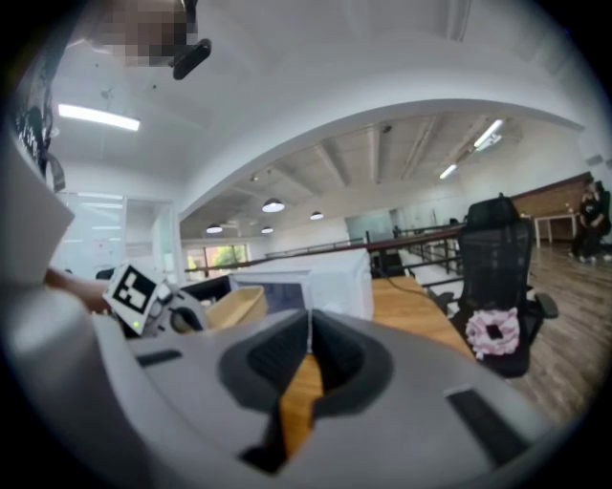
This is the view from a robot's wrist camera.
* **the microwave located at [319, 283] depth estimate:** 11 inches
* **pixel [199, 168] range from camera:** 81 inches
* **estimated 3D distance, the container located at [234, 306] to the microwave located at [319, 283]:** 8 inches
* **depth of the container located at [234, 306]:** 12 inches
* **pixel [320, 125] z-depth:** 45 inches
